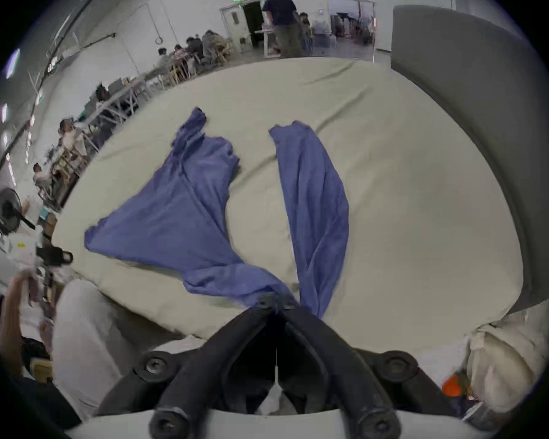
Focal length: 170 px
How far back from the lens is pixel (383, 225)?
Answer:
23.3 cm
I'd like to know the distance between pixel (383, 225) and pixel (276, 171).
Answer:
20.6 cm
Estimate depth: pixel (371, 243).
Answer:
22.5 cm
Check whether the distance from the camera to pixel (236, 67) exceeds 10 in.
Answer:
Yep
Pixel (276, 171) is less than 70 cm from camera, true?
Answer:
Yep
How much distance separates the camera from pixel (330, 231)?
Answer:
23.7 cm
